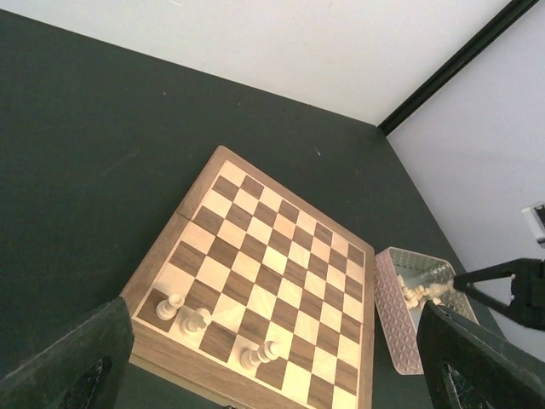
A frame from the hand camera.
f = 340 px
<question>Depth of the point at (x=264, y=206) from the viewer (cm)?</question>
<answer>roughly 43.7 cm</answer>
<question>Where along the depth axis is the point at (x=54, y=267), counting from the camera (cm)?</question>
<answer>roughly 28.5 cm</answer>
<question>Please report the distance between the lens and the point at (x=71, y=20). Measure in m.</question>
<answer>roughly 0.480 m</answer>
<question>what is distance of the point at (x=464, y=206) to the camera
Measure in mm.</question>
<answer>roughly 774 mm</answer>
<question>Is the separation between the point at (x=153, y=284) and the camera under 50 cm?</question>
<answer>yep</answer>
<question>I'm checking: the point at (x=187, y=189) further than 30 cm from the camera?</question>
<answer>yep</answer>
